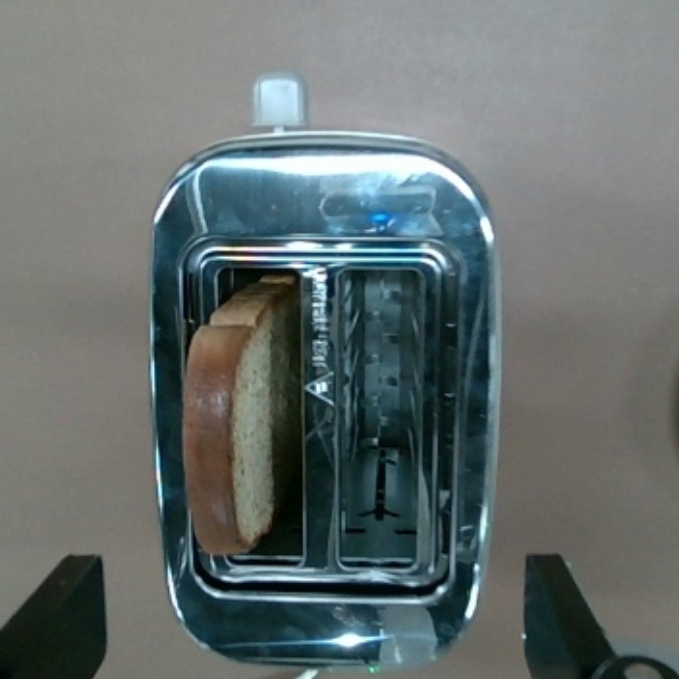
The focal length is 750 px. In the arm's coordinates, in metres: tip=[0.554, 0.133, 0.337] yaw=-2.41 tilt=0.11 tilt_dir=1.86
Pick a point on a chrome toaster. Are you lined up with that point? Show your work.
Chrome toaster: pixel (317, 400)
Going straight down, the gripper lands at: (359, 353)
Gap right in the picture ≈ -0.018 m
Gap up in the picture ≈ -0.017 m
Picture right, in the arm's axes = (cos(yaw), sin(yaw)) = (cos(-2.41), sin(-2.41)) = (-0.744, -0.668)
Picture up, in the arm's axes = (-sin(yaw), cos(yaw)) = (0.668, -0.744)
Move = gap right · picture right + gap up · picture up = -0.018 · (-0.744, -0.668) + (-0.017) · (0.668, -0.744) = (0.002, 0.025) m
Goal = tip + move = (0.554, 0.133) + (0.002, 0.025) = (0.556, 0.158) m
Length of the move = √(0.002² + 0.025²) = 0.025 m
Lined up (within 0.02 m)? 0.025 ≥ 0.02, so no
